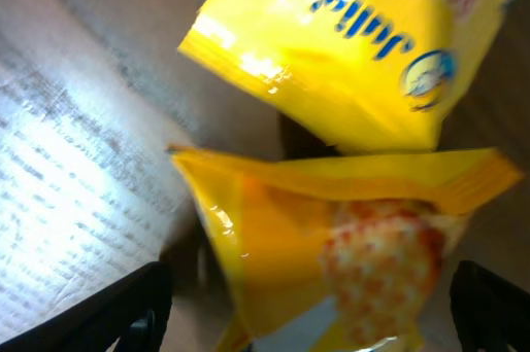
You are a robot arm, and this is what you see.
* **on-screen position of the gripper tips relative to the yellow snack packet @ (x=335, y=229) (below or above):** Below.
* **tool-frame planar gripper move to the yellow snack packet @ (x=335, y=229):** Right: 6 mm and up: 36 mm.
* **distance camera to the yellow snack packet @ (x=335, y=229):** 60 mm.
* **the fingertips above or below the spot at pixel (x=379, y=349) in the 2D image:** Above.
